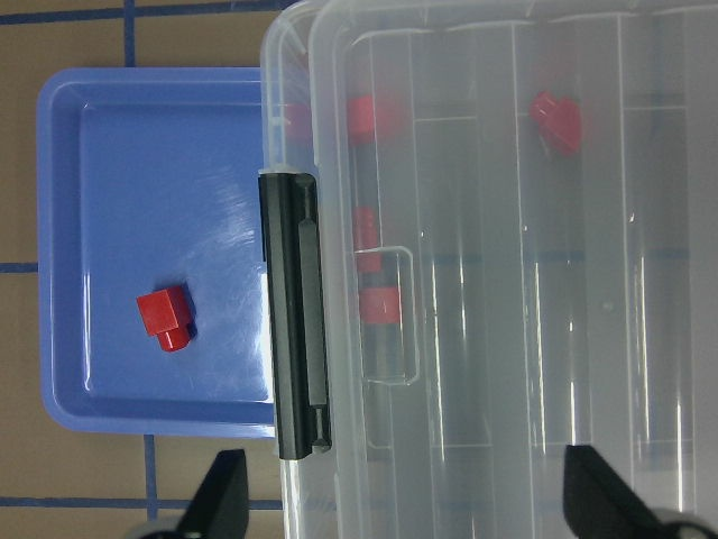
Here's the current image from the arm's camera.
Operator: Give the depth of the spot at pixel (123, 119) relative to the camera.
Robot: 482 millimeters
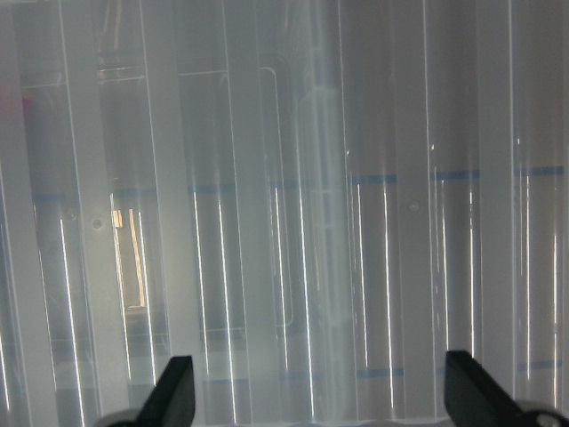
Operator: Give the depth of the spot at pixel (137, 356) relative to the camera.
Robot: 504 millimeters
